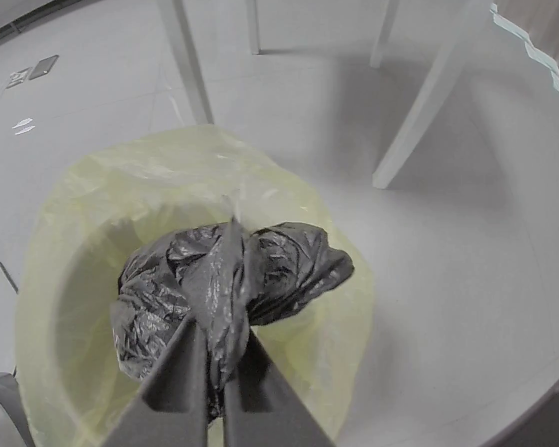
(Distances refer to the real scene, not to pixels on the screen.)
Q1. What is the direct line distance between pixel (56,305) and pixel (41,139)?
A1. 69.1cm.

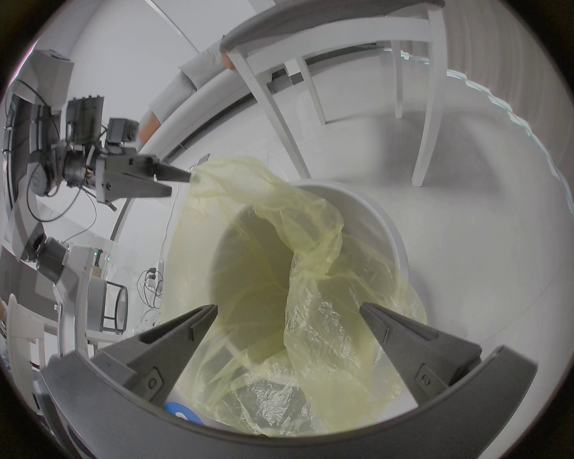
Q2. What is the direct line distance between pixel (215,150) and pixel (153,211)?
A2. 81.0cm.

